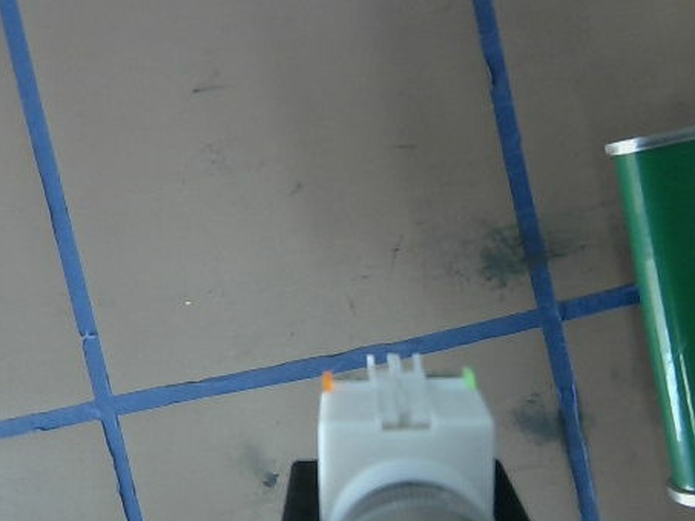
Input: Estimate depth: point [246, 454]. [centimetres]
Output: The distance between the lens and point [246, 454] is 38.7 centimetres.
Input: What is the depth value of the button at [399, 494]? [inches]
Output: The button at [399, 494] lies at roughly 5.1 inches from the camera.
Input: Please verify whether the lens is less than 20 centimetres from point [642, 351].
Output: no
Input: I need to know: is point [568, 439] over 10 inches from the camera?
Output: yes
